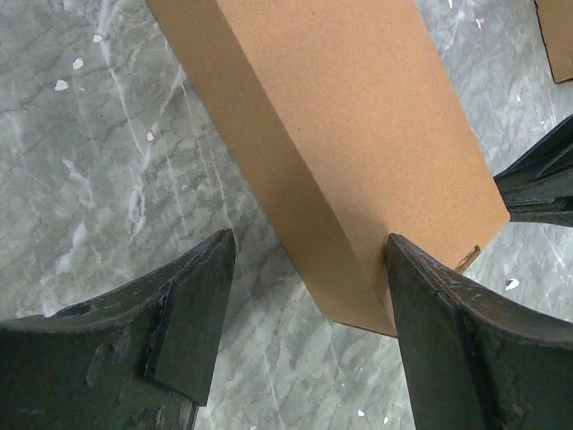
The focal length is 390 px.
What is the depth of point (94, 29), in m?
0.153
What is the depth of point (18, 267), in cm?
13.1
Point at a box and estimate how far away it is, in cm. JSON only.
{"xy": [306, 52], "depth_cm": 14.1}
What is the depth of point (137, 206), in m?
0.153
